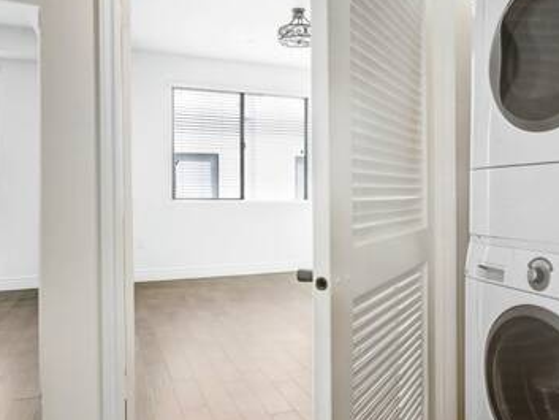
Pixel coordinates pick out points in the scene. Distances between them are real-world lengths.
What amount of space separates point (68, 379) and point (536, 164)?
1.81m

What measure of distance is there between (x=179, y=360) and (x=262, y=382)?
27.2 inches

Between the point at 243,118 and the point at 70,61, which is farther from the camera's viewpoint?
the point at 243,118

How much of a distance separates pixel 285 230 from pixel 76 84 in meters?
4.45

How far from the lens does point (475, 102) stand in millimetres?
1316

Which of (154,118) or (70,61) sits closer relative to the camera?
(70,61)

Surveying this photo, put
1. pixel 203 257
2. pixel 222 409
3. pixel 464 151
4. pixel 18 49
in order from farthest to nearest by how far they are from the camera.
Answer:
pixel 203 257
pixel 18 49
pixel 222 409
pixel 464 151

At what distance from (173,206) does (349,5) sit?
495 centimetres

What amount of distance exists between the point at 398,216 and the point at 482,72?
19.6 inches

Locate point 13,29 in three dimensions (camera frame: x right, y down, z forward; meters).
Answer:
(-2.63, -1.83, 4.87)

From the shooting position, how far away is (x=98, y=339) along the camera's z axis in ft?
6.29

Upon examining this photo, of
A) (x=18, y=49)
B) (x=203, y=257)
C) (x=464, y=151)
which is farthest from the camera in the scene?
(x=203, y=257)

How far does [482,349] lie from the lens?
1.30m

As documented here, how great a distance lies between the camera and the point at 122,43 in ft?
6.49

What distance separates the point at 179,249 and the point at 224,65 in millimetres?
2350

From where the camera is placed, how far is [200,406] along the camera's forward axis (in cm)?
252

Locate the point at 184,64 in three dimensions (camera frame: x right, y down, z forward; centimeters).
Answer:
(-113, -179, 568)

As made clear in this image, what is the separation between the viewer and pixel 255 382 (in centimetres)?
278

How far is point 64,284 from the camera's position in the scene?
1.88 meters

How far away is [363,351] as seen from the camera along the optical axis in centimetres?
113

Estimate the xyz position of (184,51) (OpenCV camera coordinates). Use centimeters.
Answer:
(-110, -190, 554)

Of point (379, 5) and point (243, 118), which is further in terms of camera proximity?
point (243, 118)

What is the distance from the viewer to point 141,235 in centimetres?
563
